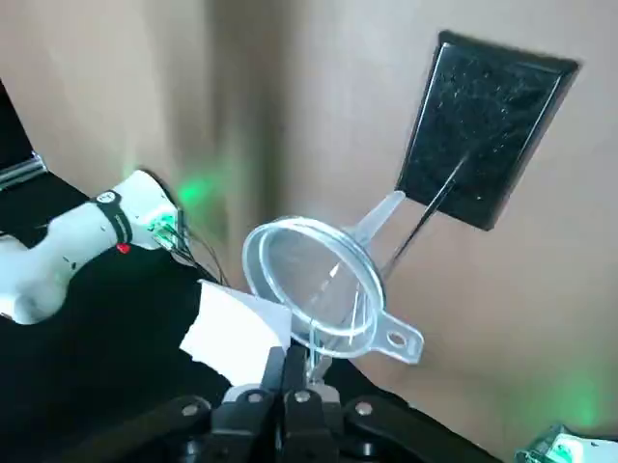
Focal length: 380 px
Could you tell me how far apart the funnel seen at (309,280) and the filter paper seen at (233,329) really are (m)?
0.069
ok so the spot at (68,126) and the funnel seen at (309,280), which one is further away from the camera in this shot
spot at (68,126)
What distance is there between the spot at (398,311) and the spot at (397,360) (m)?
0.139
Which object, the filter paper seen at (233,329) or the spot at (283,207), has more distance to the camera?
spot at (283,207)
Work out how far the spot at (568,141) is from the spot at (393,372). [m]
0.555
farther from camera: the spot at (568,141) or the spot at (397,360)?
spot at (397,360)
